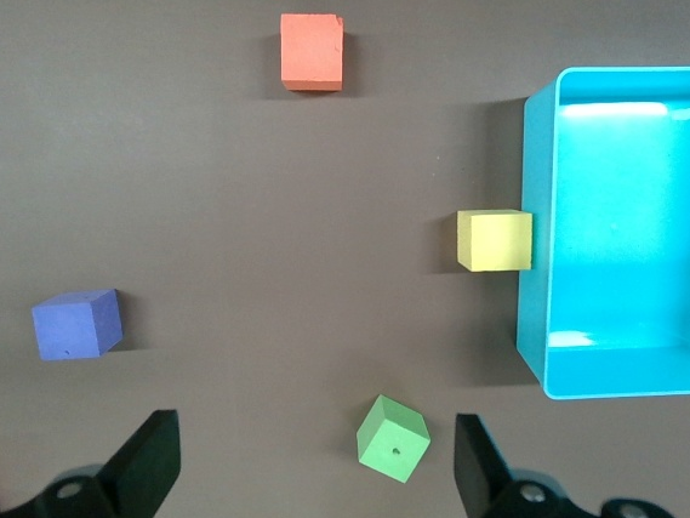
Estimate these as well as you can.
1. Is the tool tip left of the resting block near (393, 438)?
Yes
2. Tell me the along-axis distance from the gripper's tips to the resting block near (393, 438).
33.9 cm
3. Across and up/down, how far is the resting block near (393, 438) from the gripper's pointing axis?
Right 6.0 cm / down 18.8 cm
